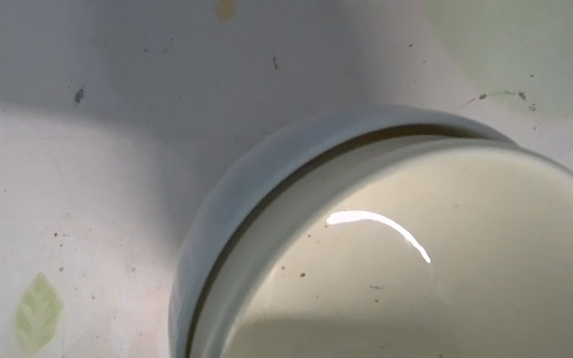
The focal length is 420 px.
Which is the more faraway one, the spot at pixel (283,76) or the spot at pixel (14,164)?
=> the spot at pixel (283,76)
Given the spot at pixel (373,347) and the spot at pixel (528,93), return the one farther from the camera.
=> the spot at pixel (528,93)
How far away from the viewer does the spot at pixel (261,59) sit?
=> 6.0 in
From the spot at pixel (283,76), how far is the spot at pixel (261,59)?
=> 0.4 in
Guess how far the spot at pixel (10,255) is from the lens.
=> 5.4 in
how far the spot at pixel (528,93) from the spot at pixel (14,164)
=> 8.4 in
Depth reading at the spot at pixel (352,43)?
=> 6.5 in
